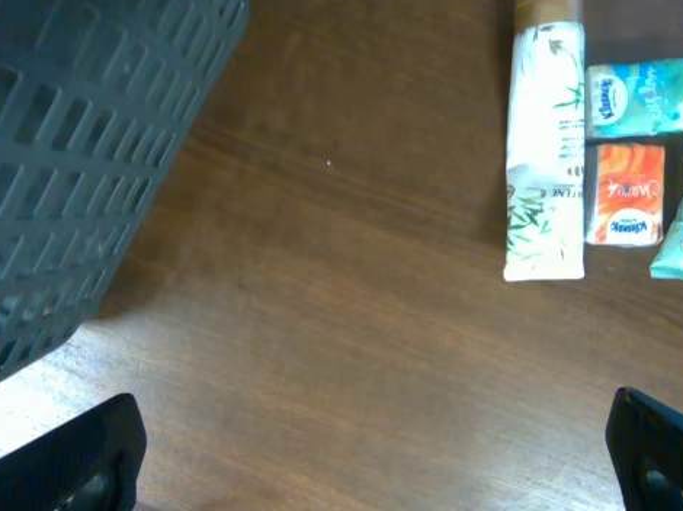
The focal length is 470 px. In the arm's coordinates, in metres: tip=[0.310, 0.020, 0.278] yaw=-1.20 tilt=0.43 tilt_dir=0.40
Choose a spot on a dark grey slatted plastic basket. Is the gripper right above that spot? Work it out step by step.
Dark grey slatted plastic basket: pixel (66, 74)
Where the gripper would land: (384, 281)
Error right in the picture ≈ -0.135 m
Error up in the picture ≈ 0.104 m
Picture right, in the arm's axes = (cos(yaw), sin(yaw)) = (cos(-1.20), sin(-1.20)) = (0.362, -0.932)
Picture up, in the arm's axes = (-sin(yaw), cos(yaw)) = (0.932, 0.362)
Move = error right × picture right + error up × picture up = -0.135 × (0.362, -0.932) + 0.104 × (0.932, 0.362) = (0.048, 0.163) m
New position = tip + move = (0.310, 0.020) + (0.048, 0.163) = (0.358, 0.183) m
Length of the move = √(0.048² + 0.163²) = 0.170 m
Lined up (within 0.02 m)? 0.170 ≥ 0.02, so no
